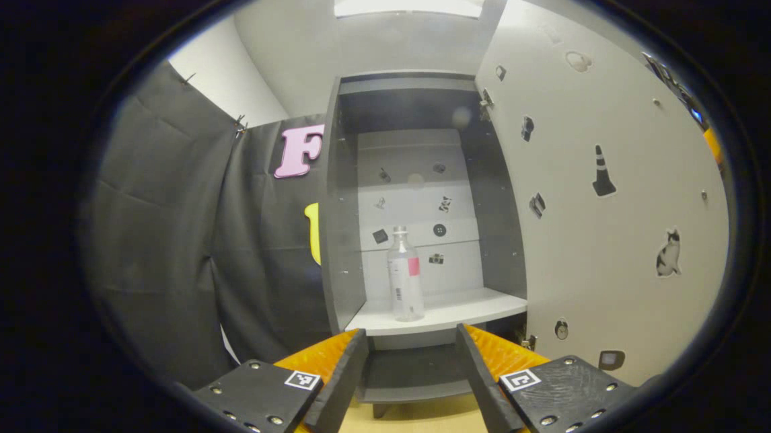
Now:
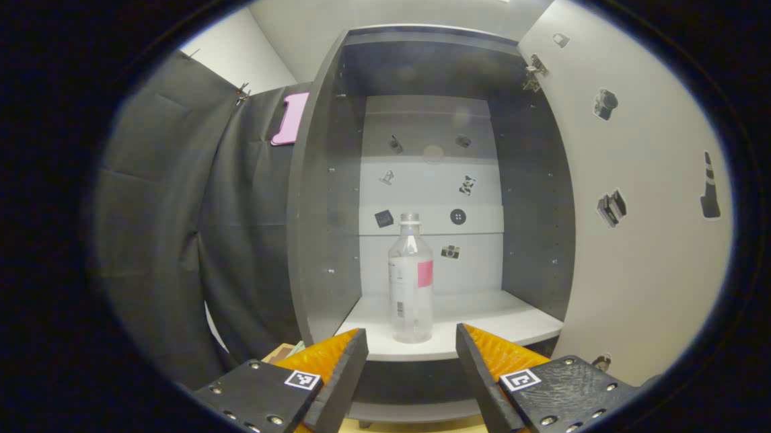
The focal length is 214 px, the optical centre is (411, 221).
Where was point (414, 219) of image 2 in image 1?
[403, 230]
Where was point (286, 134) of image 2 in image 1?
[288, 167]
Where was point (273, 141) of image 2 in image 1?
[276, 174]
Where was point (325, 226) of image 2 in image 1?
[340, 239]
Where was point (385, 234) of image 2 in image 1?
[382, 248]
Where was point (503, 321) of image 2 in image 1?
[483, 304]
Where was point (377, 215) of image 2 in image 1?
[374, 234]
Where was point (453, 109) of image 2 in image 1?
[429, 140]
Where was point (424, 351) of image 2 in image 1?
[419, 325]
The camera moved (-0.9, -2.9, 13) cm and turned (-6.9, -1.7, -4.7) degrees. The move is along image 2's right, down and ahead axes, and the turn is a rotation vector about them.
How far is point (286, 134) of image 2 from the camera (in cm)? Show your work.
Match in image 1: (288, 167)
Lens distortion: too large to triangulate
Estimated depth ~ 74.1 cm
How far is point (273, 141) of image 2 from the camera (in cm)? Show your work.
Match in image 1: (276, 174)
Lens distortion: too large to triangulate
Estimated depth ~ 73.0 cm
